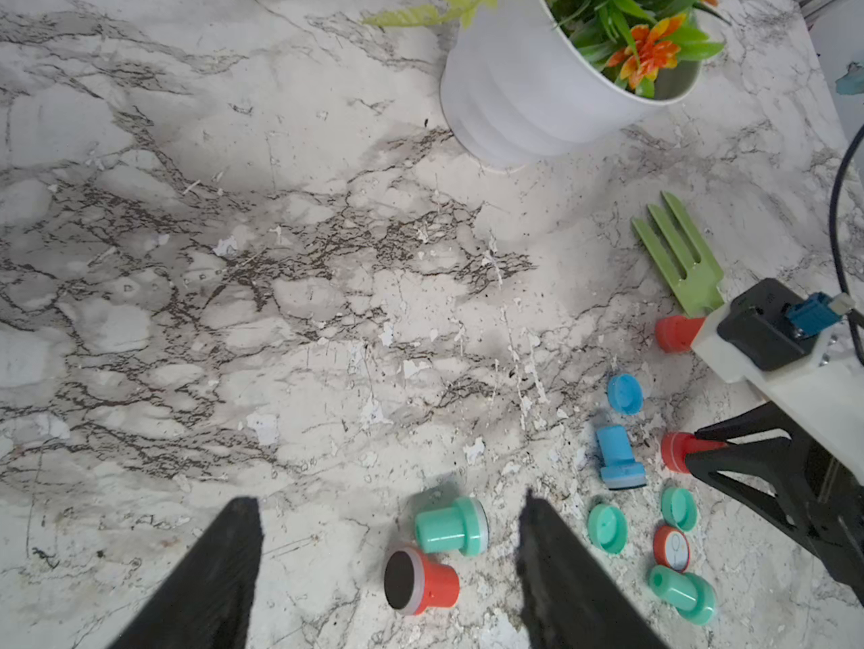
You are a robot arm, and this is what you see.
Query: Which edge of the photo, right or left, is the green garden fork @ (691,271) nearer to? Answer in JSON.
Result: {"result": "right"}
Query: If you were aiming the camera, would you swing it right or left to put the teal cap @ (605,527) dead centre? Answer in JSON.
Result: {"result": "right"}
Query: Would the teal cap @ (605,527) be in the half of this photo touching the neighbouring image if the neighbour went on the left? Answer in JSON.
Result: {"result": "no"}
